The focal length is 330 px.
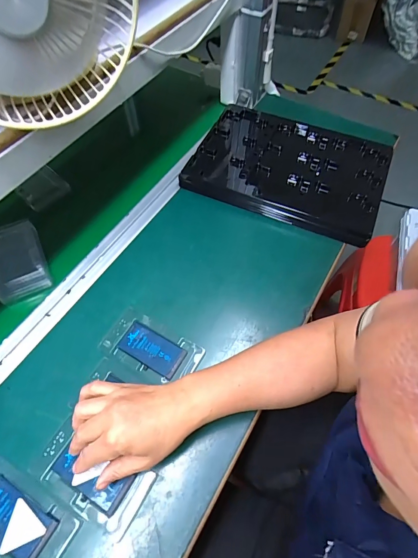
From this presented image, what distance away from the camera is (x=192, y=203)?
0.579 m

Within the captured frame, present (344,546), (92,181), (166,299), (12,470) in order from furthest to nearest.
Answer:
(92,181), (166,299), (12,470), (344,546)

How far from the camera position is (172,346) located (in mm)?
450

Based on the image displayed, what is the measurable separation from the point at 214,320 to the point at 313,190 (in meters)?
0.288

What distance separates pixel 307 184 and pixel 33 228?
45.6 centimetres

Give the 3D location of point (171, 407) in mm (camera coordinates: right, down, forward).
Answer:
(-38, 131, 341)

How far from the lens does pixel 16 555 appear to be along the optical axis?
13.21 inches

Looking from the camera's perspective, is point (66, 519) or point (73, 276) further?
point (73, 276)

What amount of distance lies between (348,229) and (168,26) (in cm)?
38.4

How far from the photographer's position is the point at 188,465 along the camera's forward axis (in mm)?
384

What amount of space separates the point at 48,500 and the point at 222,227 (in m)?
0.434

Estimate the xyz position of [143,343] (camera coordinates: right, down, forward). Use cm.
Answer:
(-8.8, 8.7, 44.9)

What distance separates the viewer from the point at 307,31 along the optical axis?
1.716 metres

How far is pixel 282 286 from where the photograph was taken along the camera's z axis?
510 millimetres

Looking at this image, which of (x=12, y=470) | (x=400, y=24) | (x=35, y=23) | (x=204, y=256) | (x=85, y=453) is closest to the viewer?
(x=35, y=23)

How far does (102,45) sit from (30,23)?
8.4 cm

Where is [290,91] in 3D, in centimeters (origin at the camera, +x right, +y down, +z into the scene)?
(43.4, -100.1, 178.8)

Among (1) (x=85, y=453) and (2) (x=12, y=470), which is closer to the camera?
(1) (x=85, y=453)

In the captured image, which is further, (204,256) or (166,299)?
(204,256)

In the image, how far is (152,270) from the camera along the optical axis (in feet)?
1.676

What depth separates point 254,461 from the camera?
1.726ft

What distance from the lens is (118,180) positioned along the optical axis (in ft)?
2.188

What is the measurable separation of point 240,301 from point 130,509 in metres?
0.285
